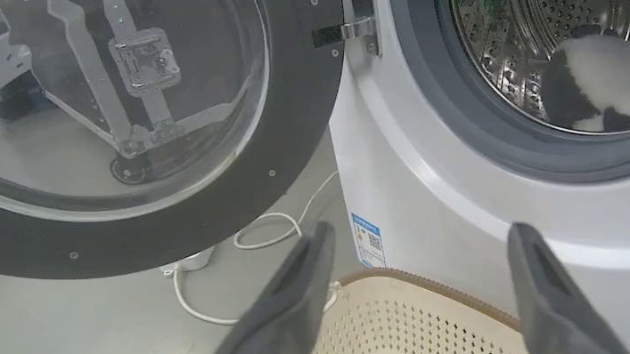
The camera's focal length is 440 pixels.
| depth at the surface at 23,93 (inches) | 16 |
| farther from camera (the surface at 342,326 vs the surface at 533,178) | surface at 342,326 |
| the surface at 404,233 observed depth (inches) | 24 |
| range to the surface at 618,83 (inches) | 19 |
